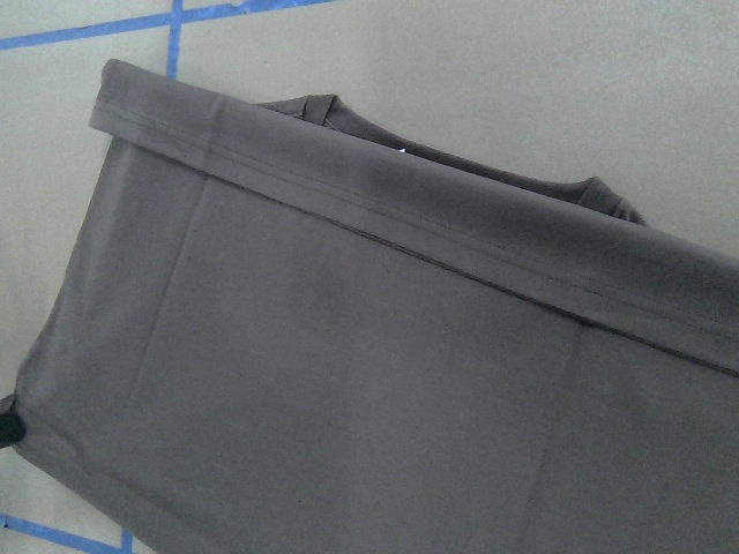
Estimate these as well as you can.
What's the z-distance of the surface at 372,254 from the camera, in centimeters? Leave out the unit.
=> 33.0
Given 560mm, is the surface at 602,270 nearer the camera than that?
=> yep
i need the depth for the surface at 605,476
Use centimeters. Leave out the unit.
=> 27.9
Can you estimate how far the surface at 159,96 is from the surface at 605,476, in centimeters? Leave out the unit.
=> 37.9
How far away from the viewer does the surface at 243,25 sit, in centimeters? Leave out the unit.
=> 37.5
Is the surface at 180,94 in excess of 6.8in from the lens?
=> yep
